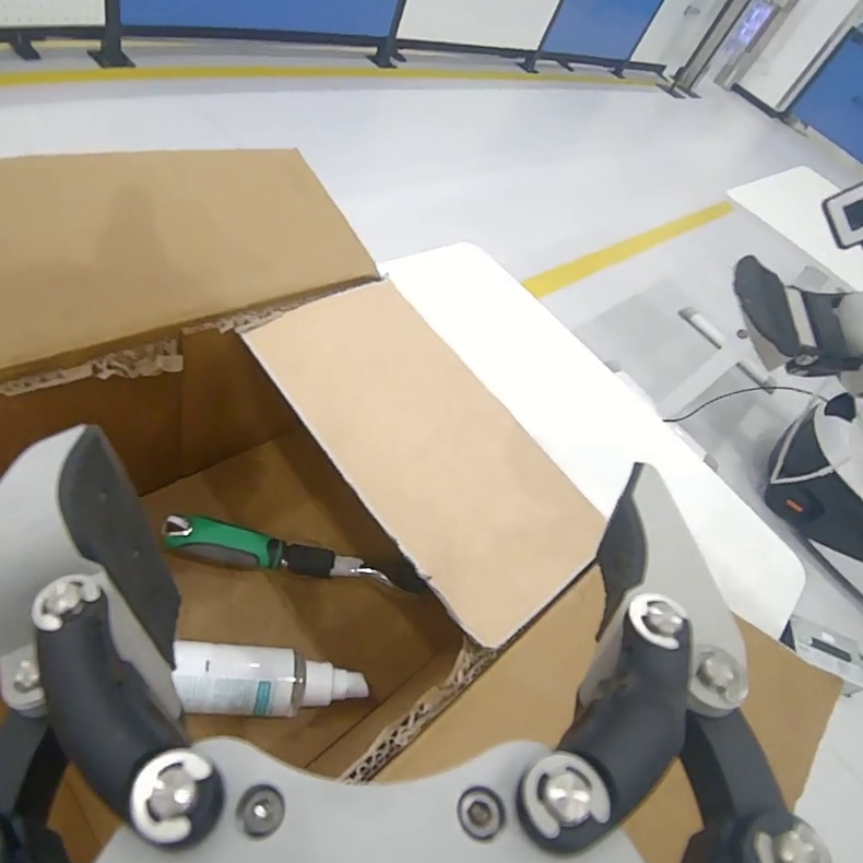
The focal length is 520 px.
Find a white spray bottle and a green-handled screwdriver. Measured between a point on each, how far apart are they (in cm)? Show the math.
White spray bottle: at (253, 683), depth ≈ 30.6 cm
Green-handled screwdriver: at (236, 546), depth ≈ 36.7 cm
Gap in the image plane ≈ 7.4 cm
Depth gap = 36.7 - 30.6 = 6.1 cm
Straight-line distance = √(gap in the image plane² + depth gap²) = √(7.4² + 6.1²) = 9.6 cm
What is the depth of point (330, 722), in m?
0.338
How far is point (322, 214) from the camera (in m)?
0.366
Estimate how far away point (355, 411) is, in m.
0.299
